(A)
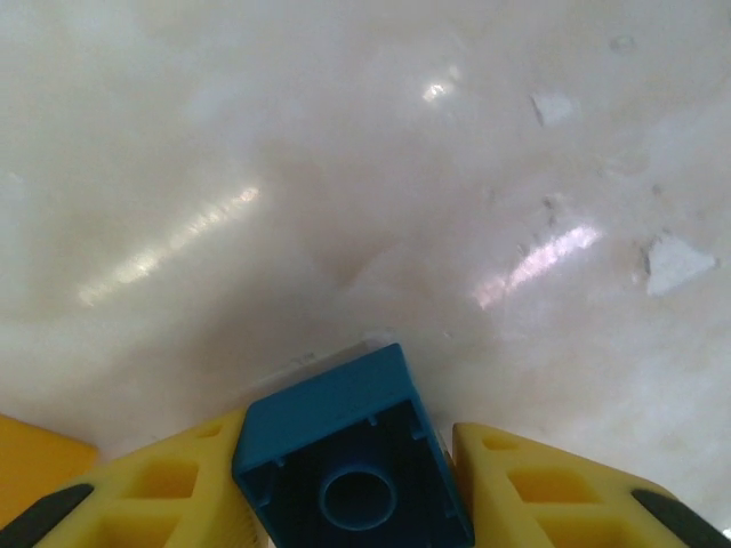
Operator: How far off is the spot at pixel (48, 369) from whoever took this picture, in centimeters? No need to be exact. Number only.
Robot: 9
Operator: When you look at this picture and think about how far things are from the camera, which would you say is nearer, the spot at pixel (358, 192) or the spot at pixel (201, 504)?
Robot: spot at pixel (201, 504)
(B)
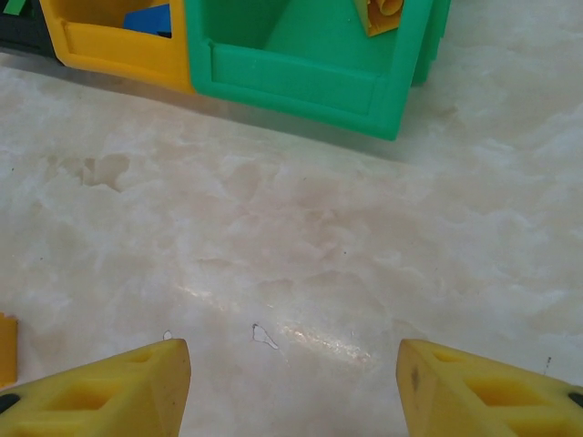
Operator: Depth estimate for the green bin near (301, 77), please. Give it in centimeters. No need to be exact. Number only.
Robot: 18
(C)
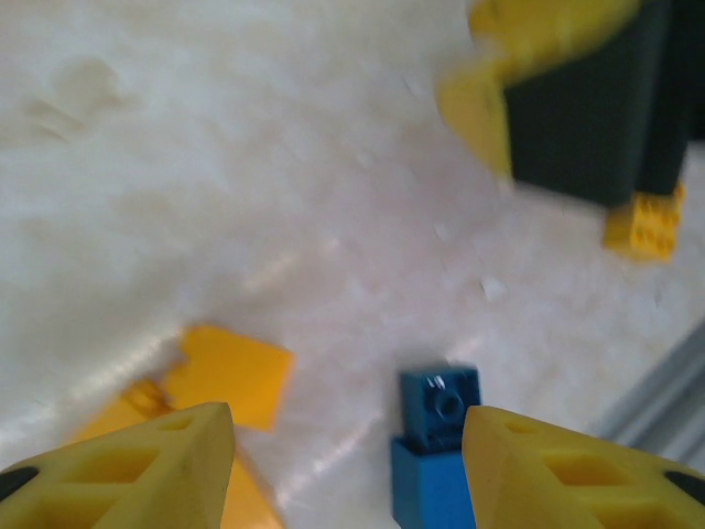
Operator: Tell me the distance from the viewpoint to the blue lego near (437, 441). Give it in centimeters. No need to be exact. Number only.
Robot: 19
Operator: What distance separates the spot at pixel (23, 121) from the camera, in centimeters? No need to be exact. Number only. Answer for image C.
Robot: 18
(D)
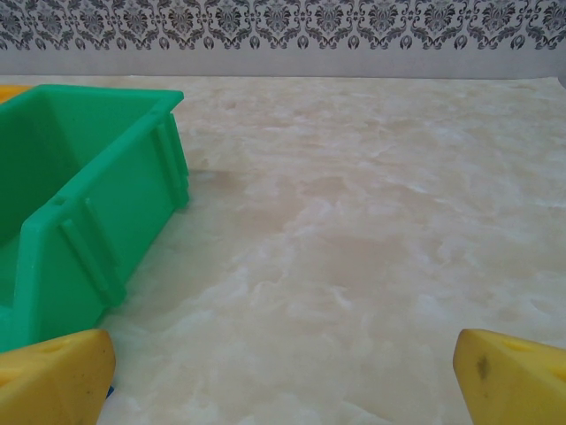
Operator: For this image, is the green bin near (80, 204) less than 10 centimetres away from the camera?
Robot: Nope.
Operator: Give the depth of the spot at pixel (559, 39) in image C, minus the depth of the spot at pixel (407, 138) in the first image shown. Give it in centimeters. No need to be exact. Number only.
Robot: 3
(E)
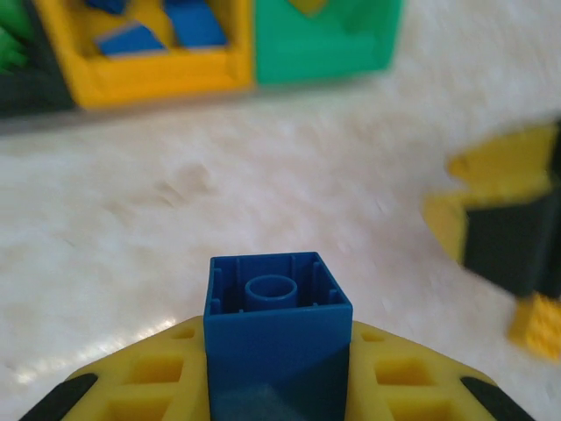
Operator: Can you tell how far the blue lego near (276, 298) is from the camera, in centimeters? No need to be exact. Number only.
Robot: 8
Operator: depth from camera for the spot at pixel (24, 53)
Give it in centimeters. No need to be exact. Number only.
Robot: 25
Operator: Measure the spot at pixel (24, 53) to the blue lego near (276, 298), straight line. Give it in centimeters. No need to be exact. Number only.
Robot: 28
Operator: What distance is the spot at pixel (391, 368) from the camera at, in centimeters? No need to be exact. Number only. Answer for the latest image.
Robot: 7
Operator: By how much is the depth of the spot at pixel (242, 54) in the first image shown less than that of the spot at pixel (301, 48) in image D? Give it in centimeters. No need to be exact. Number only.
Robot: 35
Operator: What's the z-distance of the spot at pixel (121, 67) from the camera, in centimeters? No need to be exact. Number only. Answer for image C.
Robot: 19
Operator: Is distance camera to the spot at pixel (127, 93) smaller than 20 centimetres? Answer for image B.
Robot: Nope.
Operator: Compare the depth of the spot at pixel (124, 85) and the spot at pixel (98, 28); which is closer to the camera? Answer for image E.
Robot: spot at pixel (124, 85)
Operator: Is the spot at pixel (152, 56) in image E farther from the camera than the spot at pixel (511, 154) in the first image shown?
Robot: Yep.
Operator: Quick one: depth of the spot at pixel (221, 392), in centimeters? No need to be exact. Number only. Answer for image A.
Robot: 9
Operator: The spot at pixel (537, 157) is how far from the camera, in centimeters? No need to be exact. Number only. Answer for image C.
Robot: 13
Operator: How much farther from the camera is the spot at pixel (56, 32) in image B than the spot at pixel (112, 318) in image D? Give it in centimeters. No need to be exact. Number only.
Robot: 3
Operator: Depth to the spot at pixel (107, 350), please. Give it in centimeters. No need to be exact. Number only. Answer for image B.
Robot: 20
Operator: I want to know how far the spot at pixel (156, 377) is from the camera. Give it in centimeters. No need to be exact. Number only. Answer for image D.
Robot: 18
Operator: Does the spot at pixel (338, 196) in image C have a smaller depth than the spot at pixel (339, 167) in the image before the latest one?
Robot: Yep.
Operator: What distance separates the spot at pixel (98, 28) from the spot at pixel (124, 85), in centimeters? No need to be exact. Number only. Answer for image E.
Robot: 8
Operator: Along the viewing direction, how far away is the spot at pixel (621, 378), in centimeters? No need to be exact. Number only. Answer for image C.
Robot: 25
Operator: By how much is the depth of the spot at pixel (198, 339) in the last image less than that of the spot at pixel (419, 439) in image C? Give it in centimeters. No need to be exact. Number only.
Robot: 12
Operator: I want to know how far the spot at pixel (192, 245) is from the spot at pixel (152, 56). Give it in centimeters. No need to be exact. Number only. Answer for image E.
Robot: 13
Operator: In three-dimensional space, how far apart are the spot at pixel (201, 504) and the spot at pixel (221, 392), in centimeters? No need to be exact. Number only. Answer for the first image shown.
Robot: 3
